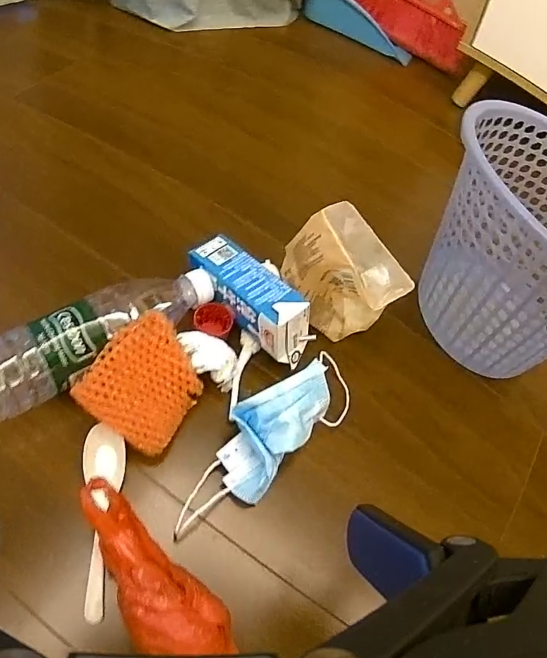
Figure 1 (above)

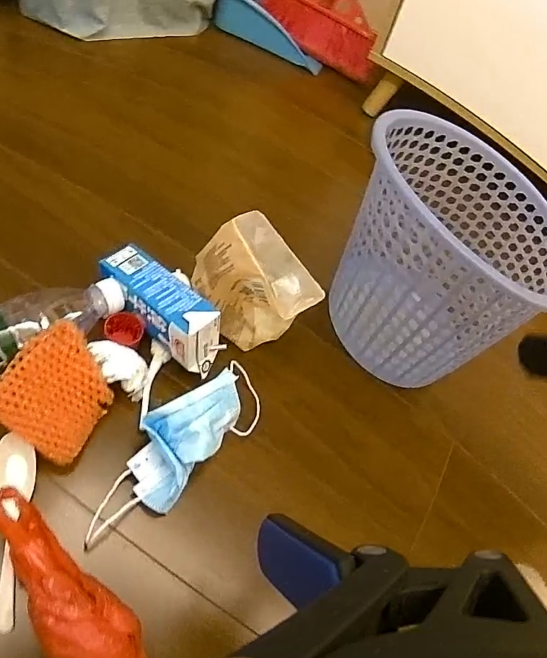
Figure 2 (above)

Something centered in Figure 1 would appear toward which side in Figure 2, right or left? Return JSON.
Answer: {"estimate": "left"}
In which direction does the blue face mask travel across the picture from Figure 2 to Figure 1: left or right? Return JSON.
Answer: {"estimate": "right"}
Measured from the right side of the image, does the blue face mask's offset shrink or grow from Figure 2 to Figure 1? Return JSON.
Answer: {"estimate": "shrink"}
